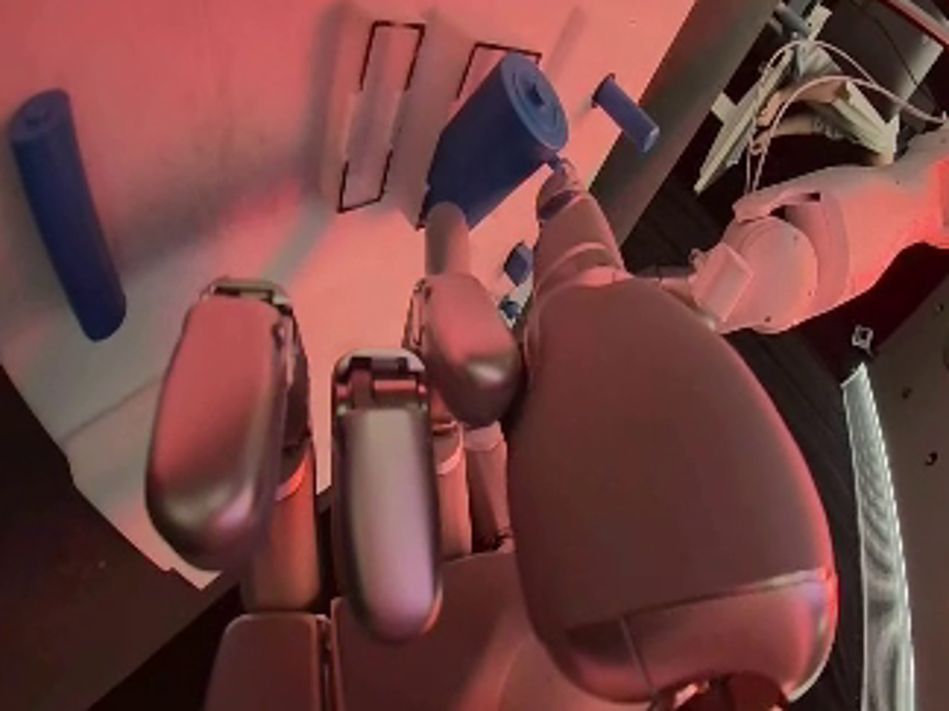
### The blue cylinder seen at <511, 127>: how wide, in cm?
2.9 centimetres.

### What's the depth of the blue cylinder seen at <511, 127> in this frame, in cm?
11.8 centimetres.

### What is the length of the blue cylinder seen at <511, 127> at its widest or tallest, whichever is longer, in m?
0.059 metres.

